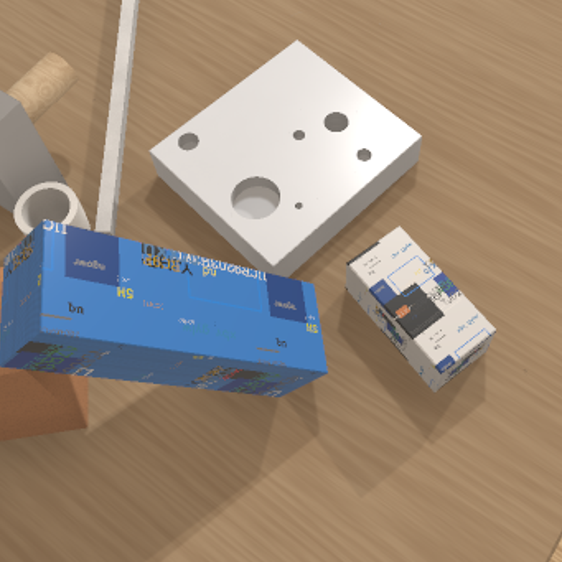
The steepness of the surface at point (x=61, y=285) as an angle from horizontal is 43 degrees.
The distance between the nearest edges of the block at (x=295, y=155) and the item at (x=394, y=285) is 0.03 m.
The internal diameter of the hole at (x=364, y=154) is 0.01 m.
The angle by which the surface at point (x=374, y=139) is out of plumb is 90 degrees.
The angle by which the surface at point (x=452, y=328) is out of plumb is 90 degrees.
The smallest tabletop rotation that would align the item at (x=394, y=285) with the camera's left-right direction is 54 degrees.
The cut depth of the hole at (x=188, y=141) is 0.01 m.
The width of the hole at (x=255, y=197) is 0.03 m.
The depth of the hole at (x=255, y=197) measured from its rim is 0.01 m.
